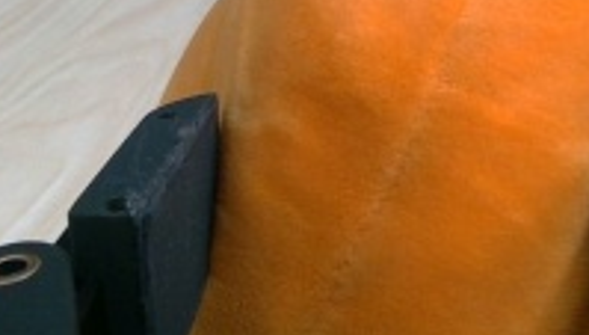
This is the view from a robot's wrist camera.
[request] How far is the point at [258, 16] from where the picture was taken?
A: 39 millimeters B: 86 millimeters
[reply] B
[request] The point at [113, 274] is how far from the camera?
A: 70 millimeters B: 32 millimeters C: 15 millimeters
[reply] A
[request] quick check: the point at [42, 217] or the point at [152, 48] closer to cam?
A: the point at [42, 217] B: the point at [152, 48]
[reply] A
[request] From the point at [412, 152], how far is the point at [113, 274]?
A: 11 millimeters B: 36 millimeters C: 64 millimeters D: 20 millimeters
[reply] B
